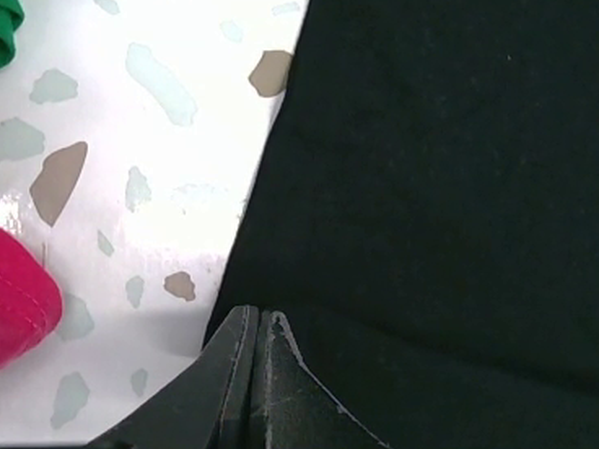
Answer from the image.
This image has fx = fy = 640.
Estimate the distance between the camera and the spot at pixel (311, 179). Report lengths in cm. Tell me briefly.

That's 22.1 centimeters.

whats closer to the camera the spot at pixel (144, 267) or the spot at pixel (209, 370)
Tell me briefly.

The spot at pixel (209, 370) is nearer.

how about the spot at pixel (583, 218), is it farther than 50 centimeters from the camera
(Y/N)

N

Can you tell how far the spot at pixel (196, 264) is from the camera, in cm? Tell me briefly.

The depth is 20.7 centimeters.

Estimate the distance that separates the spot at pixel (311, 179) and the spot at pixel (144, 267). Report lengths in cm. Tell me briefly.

About 6.4 centimeters.

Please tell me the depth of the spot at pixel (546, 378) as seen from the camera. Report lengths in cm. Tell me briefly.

24.6 centimeters or so.

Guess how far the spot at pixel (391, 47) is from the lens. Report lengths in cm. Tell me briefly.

It's roughly 23.4 centimeters from the lens.

